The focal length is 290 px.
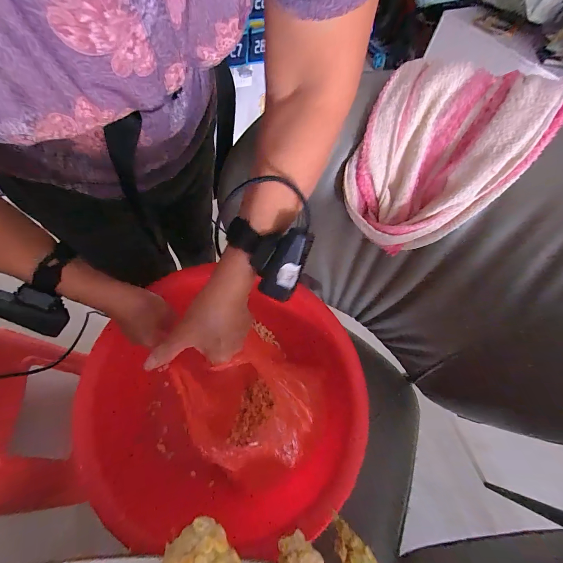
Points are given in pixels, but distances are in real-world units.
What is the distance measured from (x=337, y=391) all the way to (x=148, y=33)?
1.472 feet

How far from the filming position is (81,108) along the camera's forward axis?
19.7 centimetres

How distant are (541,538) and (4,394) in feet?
3.644

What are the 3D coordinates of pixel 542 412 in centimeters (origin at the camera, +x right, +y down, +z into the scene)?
(30.3, 15.4, 37.0)

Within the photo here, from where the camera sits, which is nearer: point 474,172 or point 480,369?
point 474,172

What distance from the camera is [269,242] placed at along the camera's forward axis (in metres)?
0.273

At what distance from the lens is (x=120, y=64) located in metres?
0.168

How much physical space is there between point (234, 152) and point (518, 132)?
0.997 feet

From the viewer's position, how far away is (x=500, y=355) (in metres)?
0.405

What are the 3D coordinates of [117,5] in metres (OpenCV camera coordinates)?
(-0.083, -0.138, 0.139)

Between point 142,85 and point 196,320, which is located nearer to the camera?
point 142,85

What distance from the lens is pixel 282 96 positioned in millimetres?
244

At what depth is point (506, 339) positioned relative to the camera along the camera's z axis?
395mm

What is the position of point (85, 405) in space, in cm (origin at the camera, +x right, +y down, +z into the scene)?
(-25.4, 15.9, 35.9)

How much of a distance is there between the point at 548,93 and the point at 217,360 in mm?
421

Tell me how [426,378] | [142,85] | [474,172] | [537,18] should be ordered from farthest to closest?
[537,18]
[426,378]
[474,172]
[142,85]

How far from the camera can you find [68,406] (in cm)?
59.7

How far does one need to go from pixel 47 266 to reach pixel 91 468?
24.3cm

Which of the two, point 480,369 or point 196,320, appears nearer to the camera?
point 196,320

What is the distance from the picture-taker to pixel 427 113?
0.332m

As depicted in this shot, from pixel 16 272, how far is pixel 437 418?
121.9 centimetres

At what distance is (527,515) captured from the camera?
2.567 feet

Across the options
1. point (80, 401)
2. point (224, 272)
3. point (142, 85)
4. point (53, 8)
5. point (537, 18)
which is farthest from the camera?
point (537, 18)
